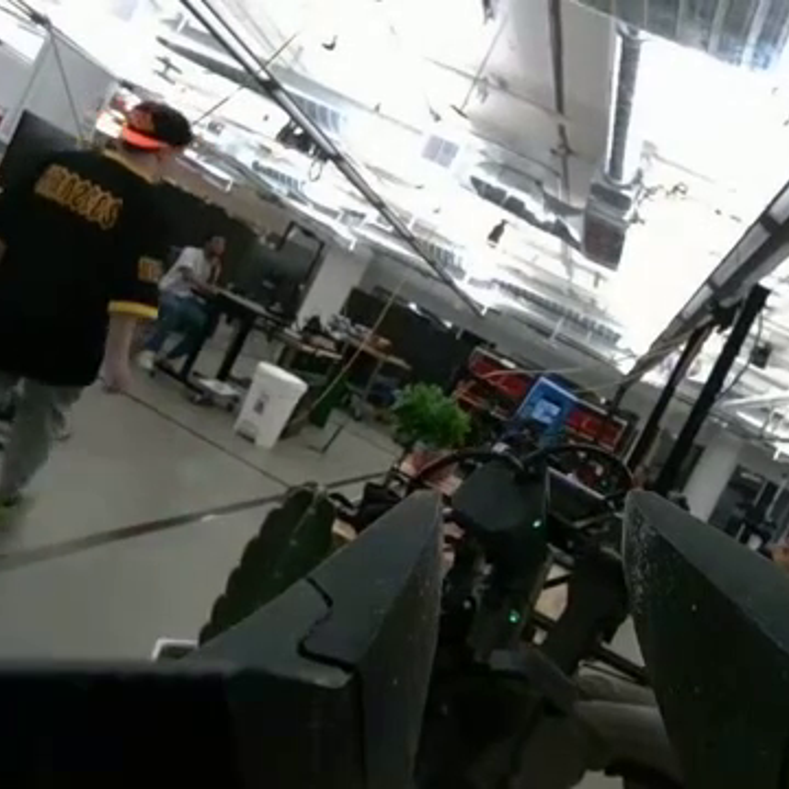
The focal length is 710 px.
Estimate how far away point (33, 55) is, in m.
4.229
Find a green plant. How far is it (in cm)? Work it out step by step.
Position in the image: (432, 419)
Edges: (395, 416), (467, 416)
Span in pixels = 467 - 395 = 72 px
Actual span ≈ 20.7 cm
Distance from the camera = focal length · actual span / span in pixels = 710 · 20.7 / 72 = 204.1 cm
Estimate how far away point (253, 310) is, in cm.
588.0
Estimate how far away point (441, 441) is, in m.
2.043
